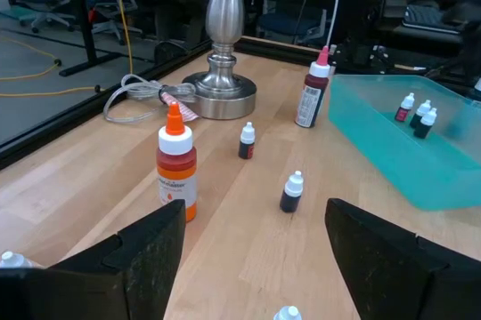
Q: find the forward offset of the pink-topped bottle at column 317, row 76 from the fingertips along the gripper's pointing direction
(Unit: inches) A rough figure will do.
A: Close to 13in.
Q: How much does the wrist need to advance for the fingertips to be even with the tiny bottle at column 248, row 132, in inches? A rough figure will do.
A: Around 10in forward.
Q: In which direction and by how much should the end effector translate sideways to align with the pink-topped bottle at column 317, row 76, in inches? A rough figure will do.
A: About 4in to the right, I think.
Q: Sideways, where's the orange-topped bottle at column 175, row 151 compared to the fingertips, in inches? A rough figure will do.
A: 2in to the left, roughly.
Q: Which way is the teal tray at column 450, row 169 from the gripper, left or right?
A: Right!
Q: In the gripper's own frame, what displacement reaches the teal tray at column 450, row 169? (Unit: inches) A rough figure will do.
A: It's 8in to the right, 2in down and 7in forward.
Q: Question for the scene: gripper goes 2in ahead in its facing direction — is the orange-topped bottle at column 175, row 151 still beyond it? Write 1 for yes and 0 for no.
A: 1
